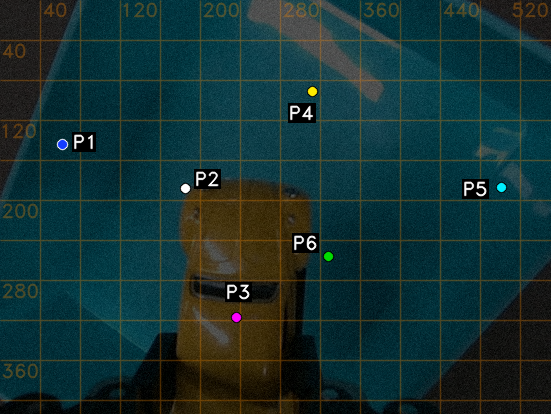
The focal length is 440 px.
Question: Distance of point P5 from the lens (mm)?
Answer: About 258 mm.

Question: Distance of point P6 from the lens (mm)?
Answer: About 307 mm.

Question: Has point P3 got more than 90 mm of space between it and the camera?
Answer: Yes.

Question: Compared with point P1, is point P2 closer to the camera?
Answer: No.

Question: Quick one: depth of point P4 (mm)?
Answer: About 286 mm.

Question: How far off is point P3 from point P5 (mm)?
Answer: About 192 mm.

